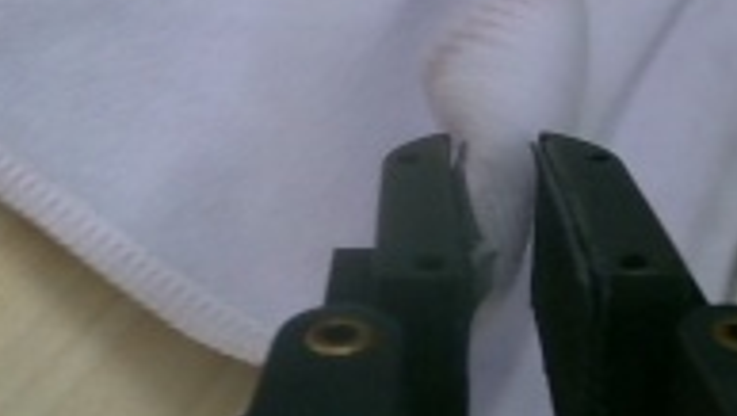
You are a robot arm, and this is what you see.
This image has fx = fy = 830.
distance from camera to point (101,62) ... 16.8 cm.
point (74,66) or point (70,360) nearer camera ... Point (70,360).
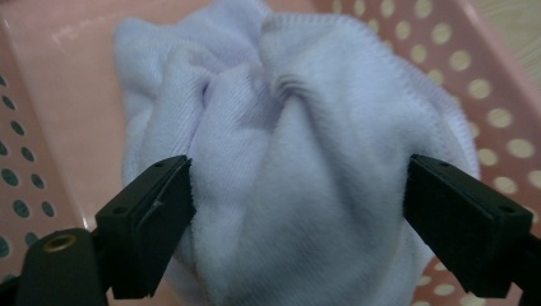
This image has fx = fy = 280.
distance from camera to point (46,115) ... 16.9 cm.
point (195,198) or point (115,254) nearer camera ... Point (115,254).
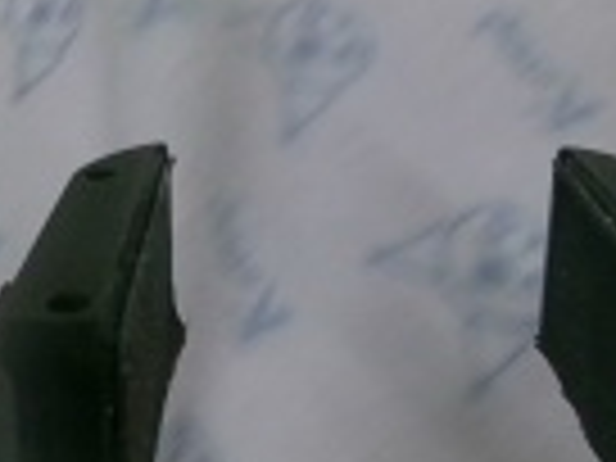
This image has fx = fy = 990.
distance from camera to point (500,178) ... 16.2 cm.
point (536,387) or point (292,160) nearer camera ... Point (536,387).
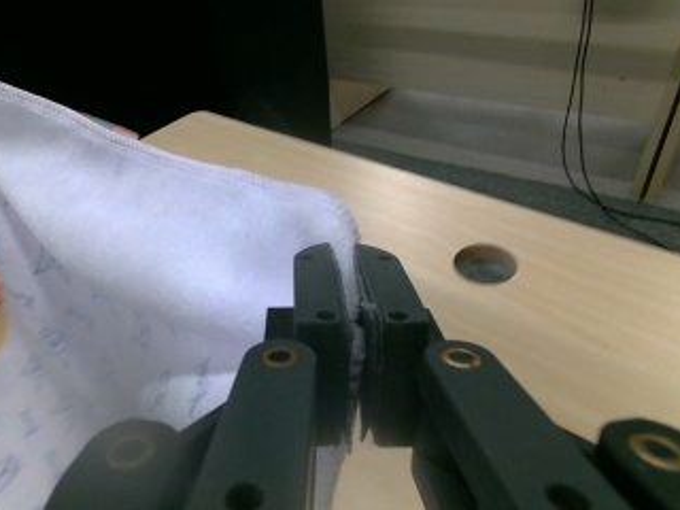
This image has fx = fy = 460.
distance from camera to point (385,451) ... 28.3 cm.
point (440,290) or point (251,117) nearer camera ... Point (440,290).
